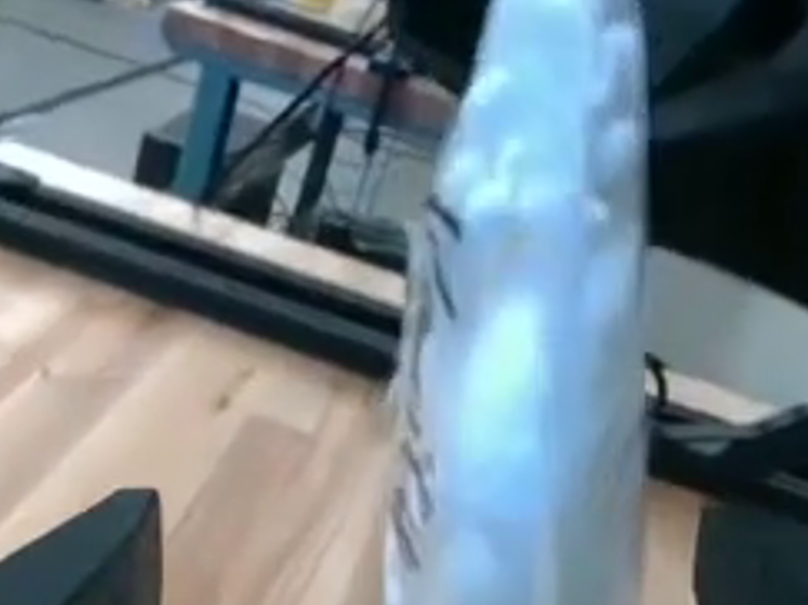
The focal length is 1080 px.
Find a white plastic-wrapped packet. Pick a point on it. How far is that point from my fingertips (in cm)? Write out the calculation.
Where the fingertips would meet: at (433, 564), depth ≈ 11.0 cm
White plastic-wrapped packet: at (513, 536), depth ≈ 10.7 cm
Forward = object depth − fingertip depth = 10.7 − 11.0 = -0.3 cm
Right of the fingertips ≈ 0.8 cm
Down from the fingertips ≈ -0.3 cm
Straight-line distance = √(forward² + right² + down²) = √((-0.3)² + 0.8² + (-0.3)²) = 0.9 cm
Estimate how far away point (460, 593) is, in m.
0.11
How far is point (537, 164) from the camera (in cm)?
10.0
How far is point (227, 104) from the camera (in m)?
1.67
